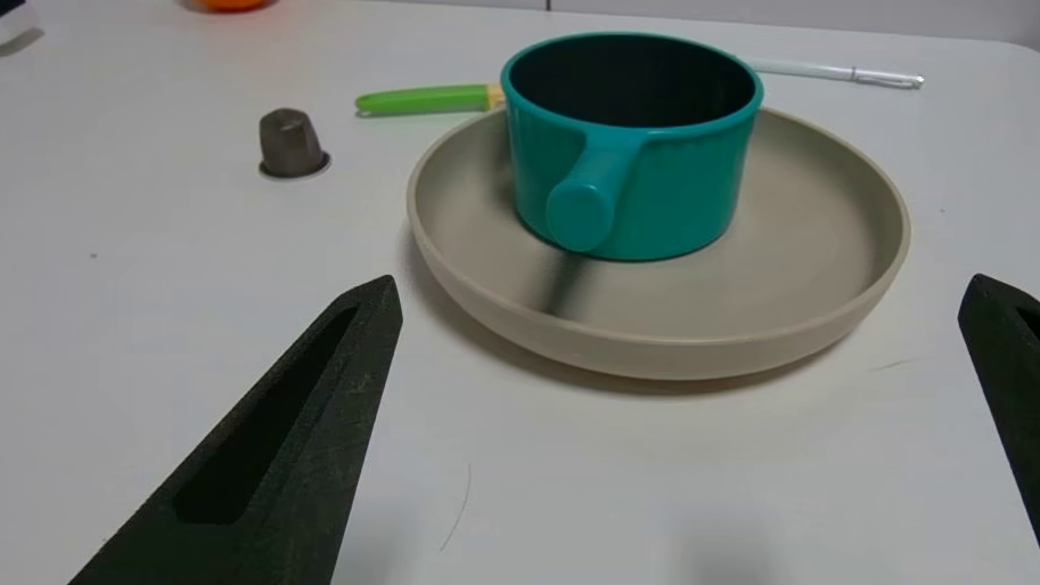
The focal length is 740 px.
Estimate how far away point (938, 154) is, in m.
0.438
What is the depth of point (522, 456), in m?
0.244
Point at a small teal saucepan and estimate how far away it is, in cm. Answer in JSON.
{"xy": [631, 105], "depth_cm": 38.5}
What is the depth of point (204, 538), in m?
0.076
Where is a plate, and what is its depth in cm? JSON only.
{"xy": [722, 313], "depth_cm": 30.2}
